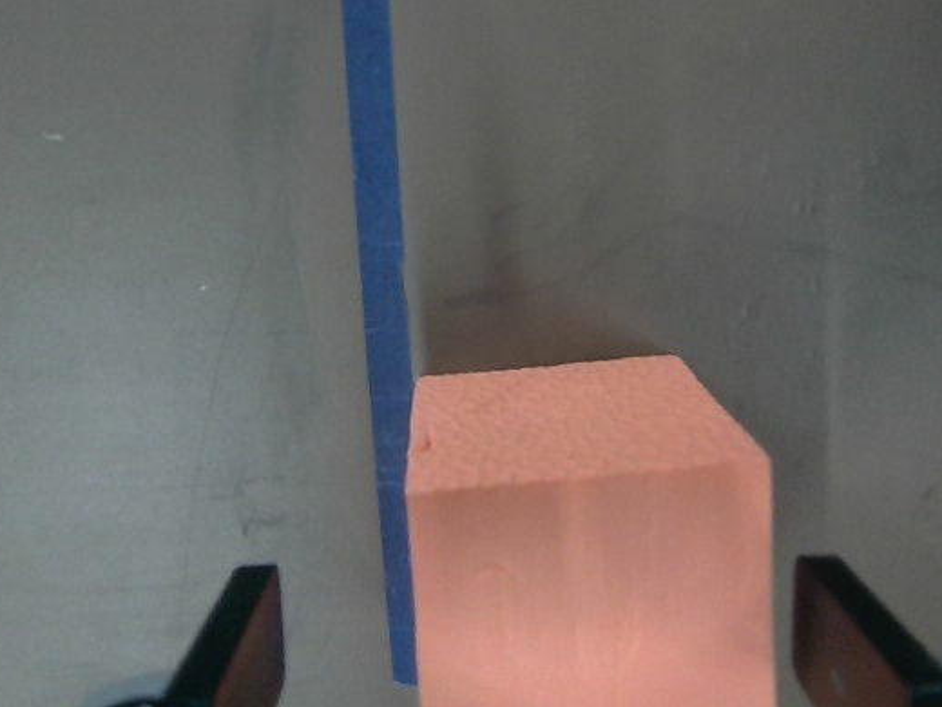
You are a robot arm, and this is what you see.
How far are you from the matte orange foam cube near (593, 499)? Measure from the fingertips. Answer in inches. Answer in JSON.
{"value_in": 1.4}
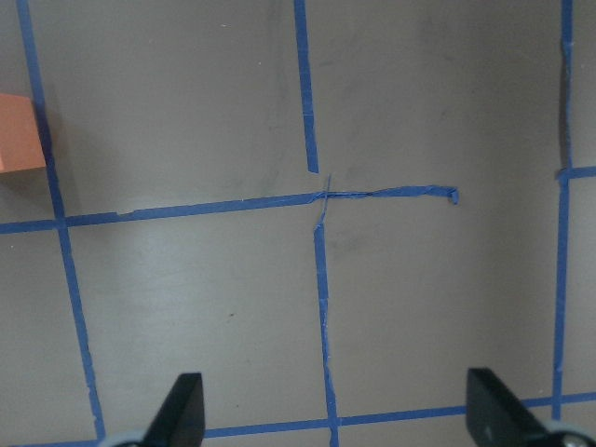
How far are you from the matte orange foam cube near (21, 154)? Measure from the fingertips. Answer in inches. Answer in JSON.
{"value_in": 13.5}
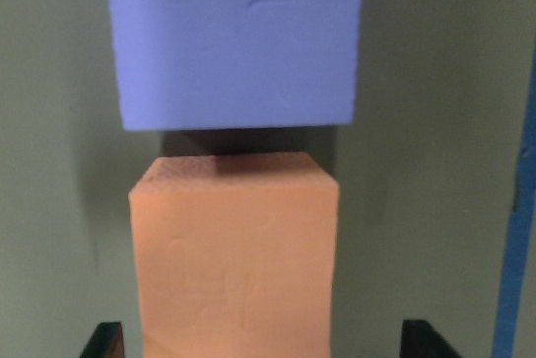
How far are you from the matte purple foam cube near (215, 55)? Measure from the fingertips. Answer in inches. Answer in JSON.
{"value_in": 3.6}
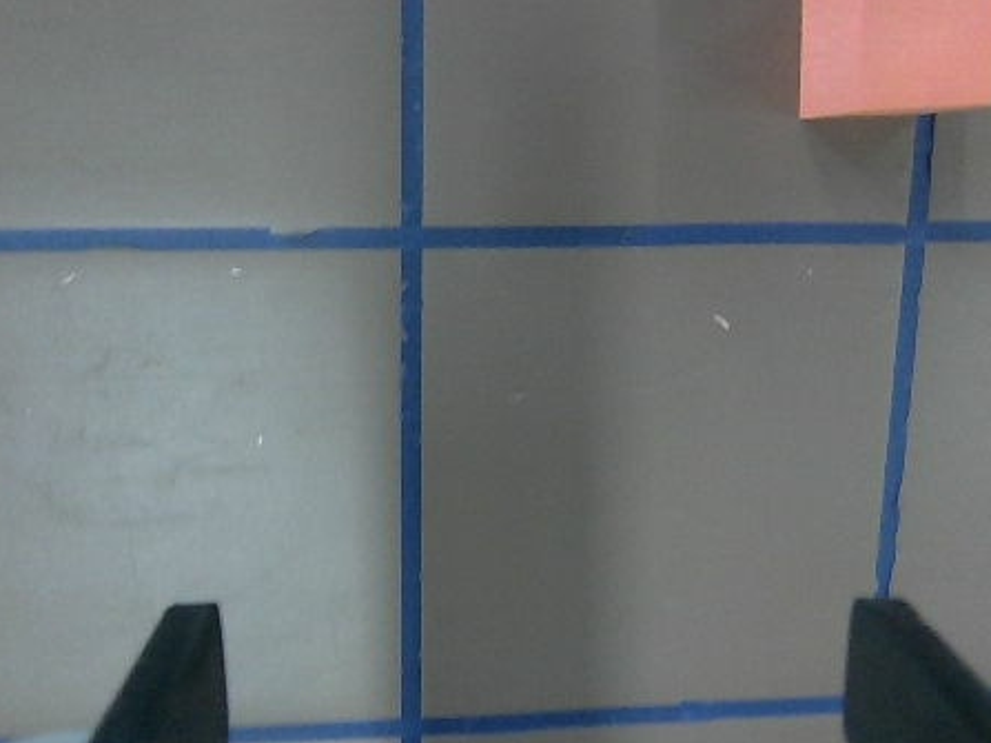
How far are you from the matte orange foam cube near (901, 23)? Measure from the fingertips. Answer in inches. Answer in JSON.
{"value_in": 13.7}
